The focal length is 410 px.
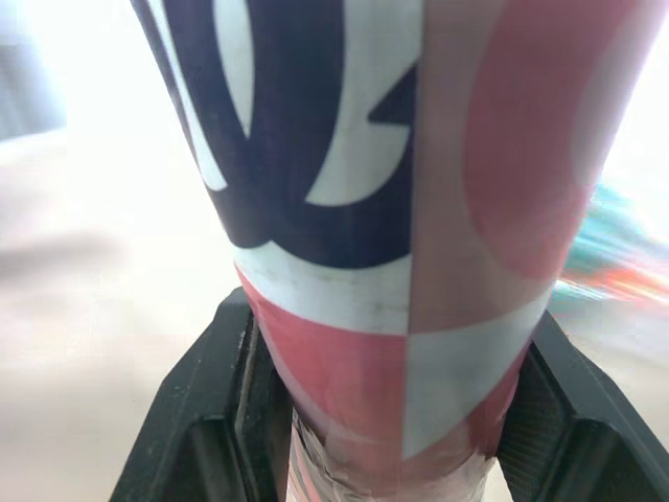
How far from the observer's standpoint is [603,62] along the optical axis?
3.8cm

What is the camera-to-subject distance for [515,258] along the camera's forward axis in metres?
0.048

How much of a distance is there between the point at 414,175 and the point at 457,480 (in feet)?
0.177

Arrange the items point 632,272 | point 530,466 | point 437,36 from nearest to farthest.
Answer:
point 437,36 → point 530,466 → point 632,272

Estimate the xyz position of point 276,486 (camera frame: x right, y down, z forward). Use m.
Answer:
(-0.009, 0.036, 0.062)

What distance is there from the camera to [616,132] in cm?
4.5

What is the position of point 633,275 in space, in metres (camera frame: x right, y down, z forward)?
(0.223, 0.018, 0.302)

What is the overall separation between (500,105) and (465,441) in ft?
0.160

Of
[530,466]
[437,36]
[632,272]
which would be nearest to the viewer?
[437,36]

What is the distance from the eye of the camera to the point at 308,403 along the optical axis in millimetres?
61

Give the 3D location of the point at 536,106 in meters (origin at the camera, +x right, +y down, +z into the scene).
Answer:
(0.019, -0.014, 0.038)

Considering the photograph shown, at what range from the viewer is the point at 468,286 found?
4.8cm

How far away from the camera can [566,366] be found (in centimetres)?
6.1

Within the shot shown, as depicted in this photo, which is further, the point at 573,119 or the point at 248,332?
the point at 248,332

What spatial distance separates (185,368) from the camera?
6.1 cm

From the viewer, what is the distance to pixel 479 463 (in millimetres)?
68

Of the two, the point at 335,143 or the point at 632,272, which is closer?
the point at 335,143

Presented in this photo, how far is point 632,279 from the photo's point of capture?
0.302 m

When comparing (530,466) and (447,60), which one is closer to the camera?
(447,60)

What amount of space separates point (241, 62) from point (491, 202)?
2.8 centimetres

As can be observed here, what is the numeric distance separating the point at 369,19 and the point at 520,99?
0.052ft

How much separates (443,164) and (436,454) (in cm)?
4.4
